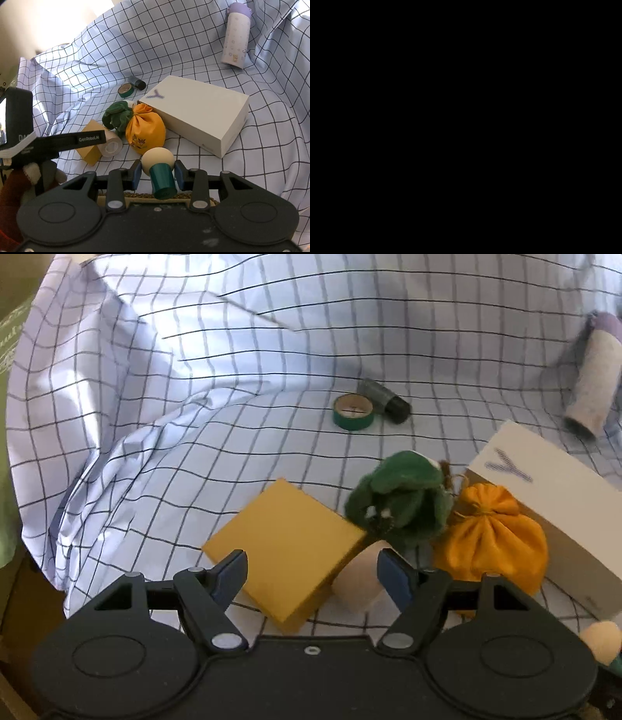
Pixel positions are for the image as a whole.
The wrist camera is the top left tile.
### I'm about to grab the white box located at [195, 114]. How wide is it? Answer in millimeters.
approximately 100 millimeters

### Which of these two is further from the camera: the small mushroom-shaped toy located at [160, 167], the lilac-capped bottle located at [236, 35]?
the lilac-capped bottle

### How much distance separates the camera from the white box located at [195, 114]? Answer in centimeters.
approximately 19.7 centimeters

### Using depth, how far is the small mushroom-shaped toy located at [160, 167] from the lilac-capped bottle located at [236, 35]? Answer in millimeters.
approximately 338 millimeters

